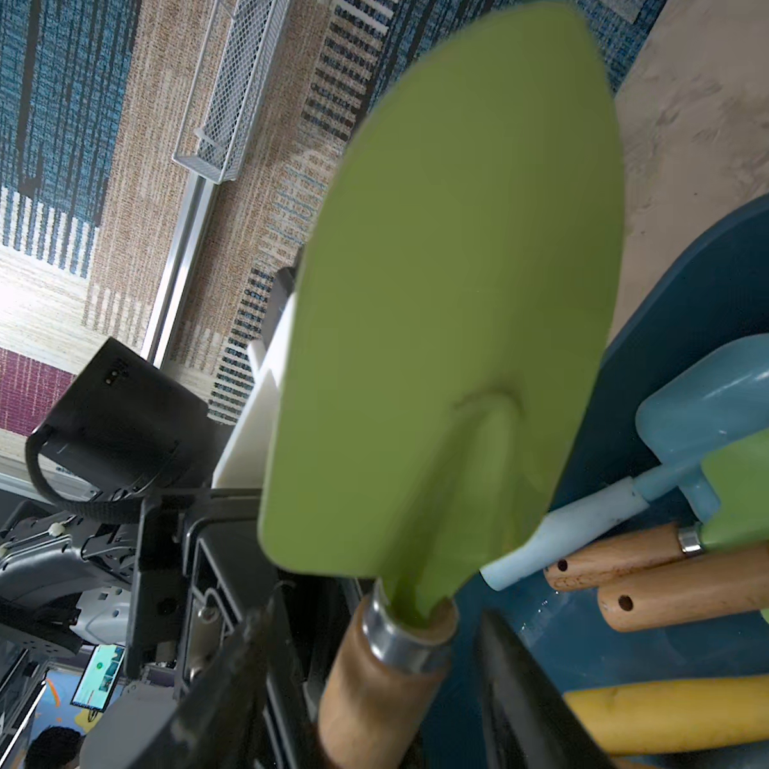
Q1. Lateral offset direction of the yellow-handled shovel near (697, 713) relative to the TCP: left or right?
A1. That's right.

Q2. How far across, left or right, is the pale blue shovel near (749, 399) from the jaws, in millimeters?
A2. About 172 millimeters to the right, I think.

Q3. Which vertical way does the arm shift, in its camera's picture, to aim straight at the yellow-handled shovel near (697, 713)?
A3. The gripper should go down.

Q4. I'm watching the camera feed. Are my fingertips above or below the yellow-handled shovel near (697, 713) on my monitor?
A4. In the picture, the fingertips are above the yellow-handled shovel near (697, 713).

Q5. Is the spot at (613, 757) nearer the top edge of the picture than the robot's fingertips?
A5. No.

